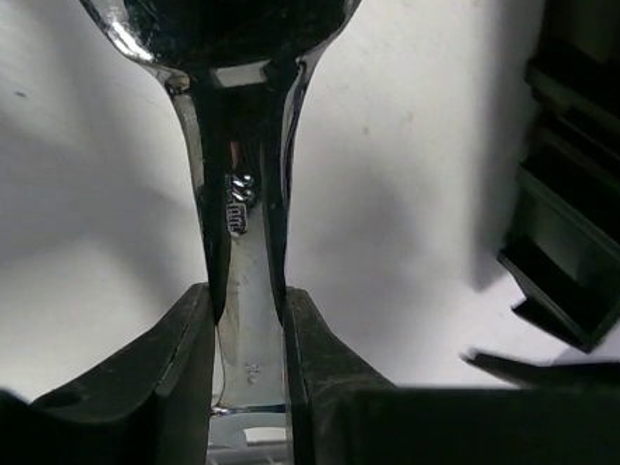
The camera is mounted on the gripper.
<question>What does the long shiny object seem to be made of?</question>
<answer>Polished metal</answer>
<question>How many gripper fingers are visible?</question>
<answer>Two gripper fingers are visible.</answer>
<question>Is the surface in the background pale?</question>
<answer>Yes, the background surface is pale.</answer>
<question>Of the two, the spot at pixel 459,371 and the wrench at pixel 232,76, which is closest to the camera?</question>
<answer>wrench at pixel 232,76</answer>
